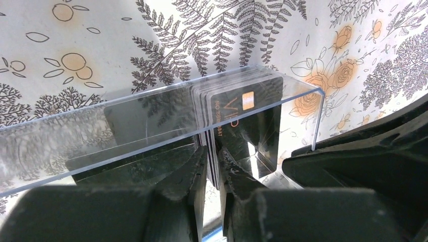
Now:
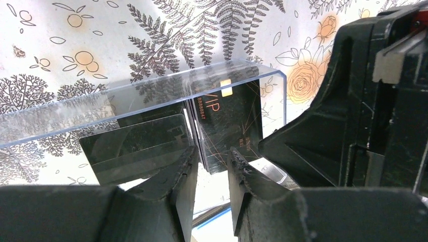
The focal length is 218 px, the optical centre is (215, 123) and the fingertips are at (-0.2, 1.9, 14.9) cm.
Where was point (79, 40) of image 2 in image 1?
[68, 38]
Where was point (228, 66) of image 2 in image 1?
[246, 74]
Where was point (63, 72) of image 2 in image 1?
[45, 79]
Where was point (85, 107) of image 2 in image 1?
[73, 123]
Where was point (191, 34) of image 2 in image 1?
[207, 38]
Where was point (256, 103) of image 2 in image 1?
[276, 117]
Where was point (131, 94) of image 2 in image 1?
[133, 107]
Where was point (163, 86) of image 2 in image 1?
[170, 95]
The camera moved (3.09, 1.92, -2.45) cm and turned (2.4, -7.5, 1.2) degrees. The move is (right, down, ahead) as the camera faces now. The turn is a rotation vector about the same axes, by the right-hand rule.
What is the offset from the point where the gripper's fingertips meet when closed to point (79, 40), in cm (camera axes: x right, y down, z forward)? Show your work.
In image 1: (68, 38)
Lens distortion: small
Without the rotation = (68, 38) rotated by (-2.4, 7.5, -1.2) degrees = (107, 57)
Disparity in x = 107 - 79 = 28 px
Pixels from centre = 107 - 215 = -108 px
Depth = (focal length × move right - pixels from centre × move ahead) / disparity = (218 × 3.09 - (-108) × (-2.45)) / 28 = (673.62 - 264.6) / 28 = 409.02 / 28 = 14.6 cm
Right of the camera ≈ -9.2 cm
Down from the camera ≈ -5.7 cm
Offset = (right, down, depth) - fingertips = (-9.2, -5.7, 14.6) - (-0.2, 1.9, 14.9) = (-9.0, -7.6, -0.3) cm
Between the fingers? no
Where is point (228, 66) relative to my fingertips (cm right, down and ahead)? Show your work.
In image 1: (246, 74)
Lens distortion: small
Without the rotation = (246, 74) rotated by (-2.4, 7.5, -1.2) degrees = (274, 81)
Disparity in x = 274 - 228 = 46 px
Pixels from centre = 274 - 215 = 59 px
Depth = (focal length × move right - pixels from centre × move ahead) / disparity = (218 × 3.09 - 59 × (-2.45)) / 46 = (673.62 - (-144.55)) / 46 = 818.17 / 46 = 17.8 cm
Right of the camera = (x - centre x) × depth / focal length = (228 - 215) × 17.8 / 218 = 1.1 cm
Down from the camera = (y - centre y) × depth / focal length = (66 - 123) × 17.8 / 218 = -4.7 cm
Offset = (right, down, depth) - fingertips = (1.1, -4.7, 17.8) - (-0.2, 1.9, 14.9) = (1.3, -6.6, 2.9) cm
Between the fingers? no
